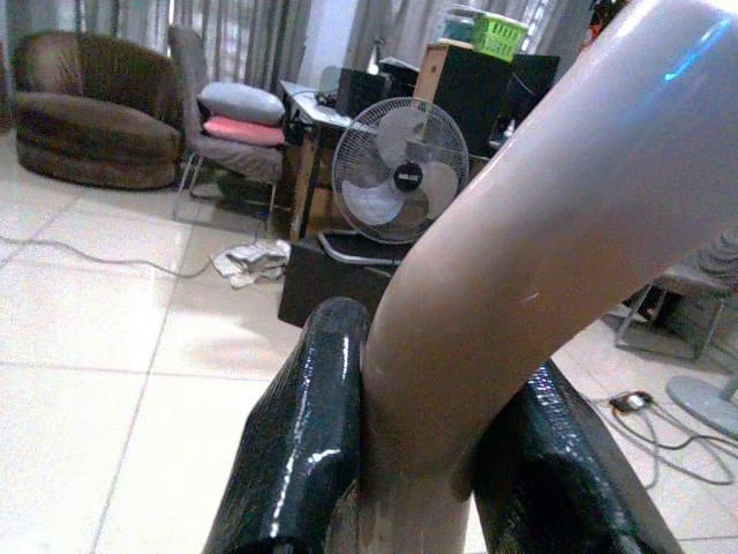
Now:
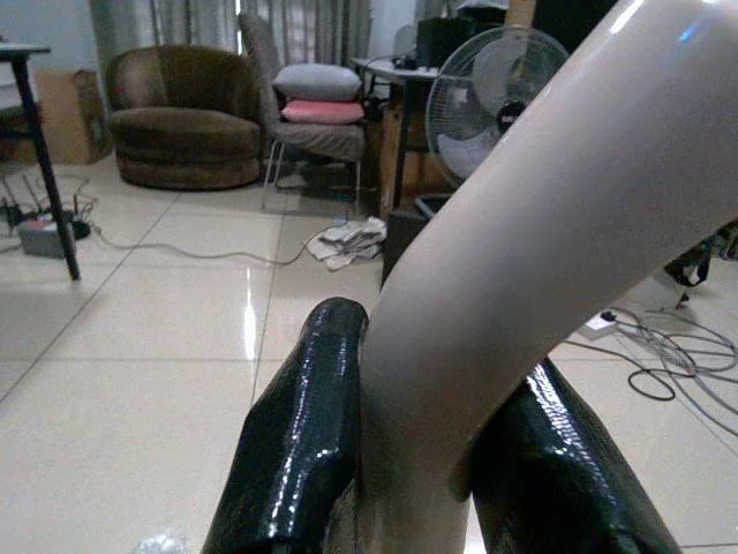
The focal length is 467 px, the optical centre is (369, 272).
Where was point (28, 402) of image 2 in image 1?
out of view
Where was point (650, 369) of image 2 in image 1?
hidden
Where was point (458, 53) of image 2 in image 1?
[368, 111]
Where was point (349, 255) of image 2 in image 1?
[254, 275]
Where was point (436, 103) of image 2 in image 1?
[344, 150]
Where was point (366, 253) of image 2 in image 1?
[270, 274]
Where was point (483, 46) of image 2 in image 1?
[389, 110]
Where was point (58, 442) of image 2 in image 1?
out of view
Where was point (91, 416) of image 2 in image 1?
out of view
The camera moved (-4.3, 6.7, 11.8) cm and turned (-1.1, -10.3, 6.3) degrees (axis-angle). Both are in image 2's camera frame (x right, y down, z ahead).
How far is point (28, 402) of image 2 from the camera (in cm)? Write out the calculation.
Same point in image 1: out of view, so can't triangulate
Depth by eye ~ 98.4 cm
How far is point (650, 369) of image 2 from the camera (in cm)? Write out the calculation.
Same point in image 1: hidden, so can't triangulate
Depth by eye ~ 121.5 cm
